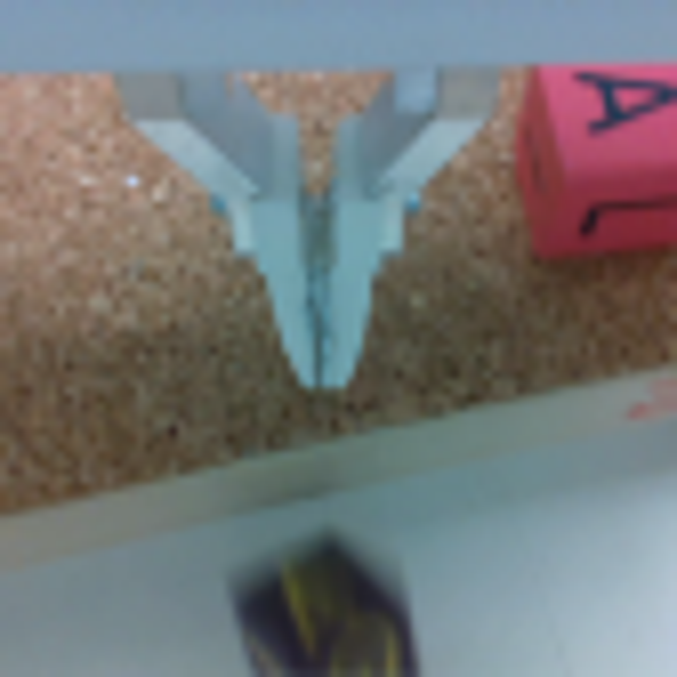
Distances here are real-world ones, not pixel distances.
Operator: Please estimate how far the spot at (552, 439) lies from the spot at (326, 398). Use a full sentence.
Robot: The distance from the spot at (552, 439) to the spot at (326, 398) is 3 inches.
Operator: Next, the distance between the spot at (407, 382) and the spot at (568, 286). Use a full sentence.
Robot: The actual distance between the spot at (407, 382) and the spot at (568, 286) is close to 2 inches.
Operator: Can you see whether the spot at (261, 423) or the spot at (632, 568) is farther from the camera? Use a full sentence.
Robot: Of the spot at (261, 423) and the spot at (632, 568), the one sitting further away is the spot at (632, 568).
